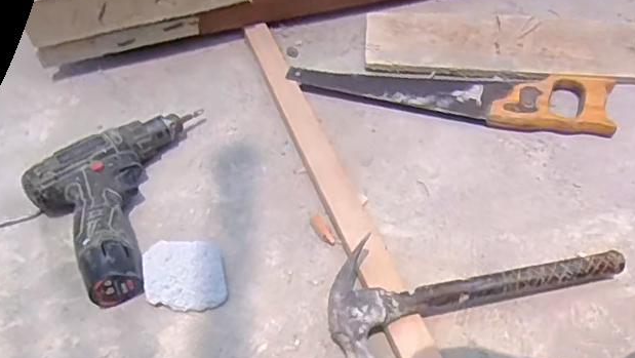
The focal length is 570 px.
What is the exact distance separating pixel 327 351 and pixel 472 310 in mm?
144

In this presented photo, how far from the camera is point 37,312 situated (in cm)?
54.2

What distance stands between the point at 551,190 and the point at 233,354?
0.393 m

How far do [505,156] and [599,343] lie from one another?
24.3 centimetres

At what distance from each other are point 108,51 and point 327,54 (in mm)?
301

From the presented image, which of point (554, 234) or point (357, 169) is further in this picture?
point (357, 169)

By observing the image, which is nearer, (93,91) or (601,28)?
(93,91)

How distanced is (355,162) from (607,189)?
0.284 meters

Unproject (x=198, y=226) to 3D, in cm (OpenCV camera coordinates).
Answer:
(-12.7, 5.1, 61.3)

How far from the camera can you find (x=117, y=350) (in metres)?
0.513

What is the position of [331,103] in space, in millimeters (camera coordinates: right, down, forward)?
(19, -98, 741)

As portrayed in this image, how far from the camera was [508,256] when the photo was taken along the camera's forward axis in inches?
22.81

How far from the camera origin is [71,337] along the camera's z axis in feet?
1.712

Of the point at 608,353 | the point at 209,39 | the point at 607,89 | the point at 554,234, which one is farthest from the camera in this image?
the point at 209,39

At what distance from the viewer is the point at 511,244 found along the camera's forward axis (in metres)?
0.590

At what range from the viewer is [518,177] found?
655mm

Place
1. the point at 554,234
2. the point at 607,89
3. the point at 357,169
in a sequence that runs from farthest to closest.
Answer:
the point at 607,89 > the point at 357,169 > the point at 554,234

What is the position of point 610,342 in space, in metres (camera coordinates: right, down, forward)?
(0.267, 0.148, 0.514)

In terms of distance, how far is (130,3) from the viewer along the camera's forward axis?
0.743 meters

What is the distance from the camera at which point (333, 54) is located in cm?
81.4

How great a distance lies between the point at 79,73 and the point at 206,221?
13.24 inches

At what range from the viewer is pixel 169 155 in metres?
0.680

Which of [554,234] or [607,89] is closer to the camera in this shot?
[554,234]
